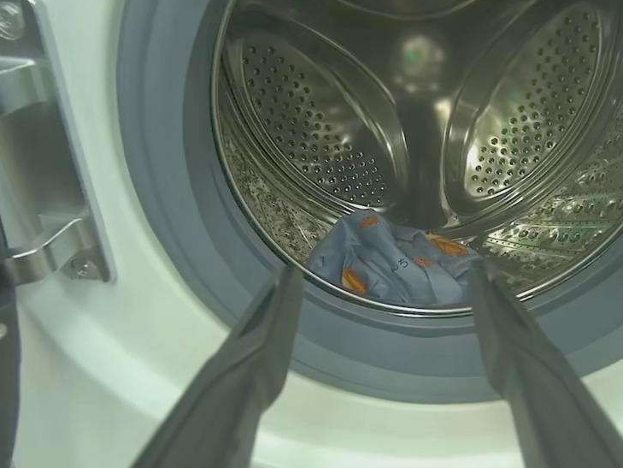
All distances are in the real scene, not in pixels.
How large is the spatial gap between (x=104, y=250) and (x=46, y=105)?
0.246 feet

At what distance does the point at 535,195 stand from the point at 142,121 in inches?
19.39

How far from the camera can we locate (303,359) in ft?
0.88

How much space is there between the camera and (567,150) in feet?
1.59

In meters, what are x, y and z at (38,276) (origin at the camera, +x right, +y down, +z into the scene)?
(-0.119, 0.018, 0.210)

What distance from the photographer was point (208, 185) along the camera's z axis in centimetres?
23.5

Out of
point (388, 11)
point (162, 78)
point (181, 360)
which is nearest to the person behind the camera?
point (162, 78)

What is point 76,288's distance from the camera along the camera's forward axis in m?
0.25

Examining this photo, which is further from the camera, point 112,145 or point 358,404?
point 358,404

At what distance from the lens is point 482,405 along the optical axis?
28.2cm

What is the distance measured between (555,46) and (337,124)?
275mm

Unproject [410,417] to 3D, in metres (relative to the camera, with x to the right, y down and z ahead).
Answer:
(0.070, 0.129, 0.295)

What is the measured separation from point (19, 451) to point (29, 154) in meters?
0.24

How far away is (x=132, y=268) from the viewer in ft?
0.79

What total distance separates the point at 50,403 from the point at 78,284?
90mm

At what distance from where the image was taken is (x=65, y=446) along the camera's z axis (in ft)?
1.04

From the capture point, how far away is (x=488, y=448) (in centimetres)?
30.2

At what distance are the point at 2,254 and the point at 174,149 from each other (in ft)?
0.26

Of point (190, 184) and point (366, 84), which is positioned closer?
point (190, 184)

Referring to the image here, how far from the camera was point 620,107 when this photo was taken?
0.42 m

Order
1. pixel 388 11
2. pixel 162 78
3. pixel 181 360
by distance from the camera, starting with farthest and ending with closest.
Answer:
1. pixel 388 11
2. pixel 181 360
3. pixel 162 78

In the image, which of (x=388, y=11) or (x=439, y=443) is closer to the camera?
(x=439, y=443)

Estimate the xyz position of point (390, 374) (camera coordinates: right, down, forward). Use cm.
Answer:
(5.2, 9.2, 27.6)
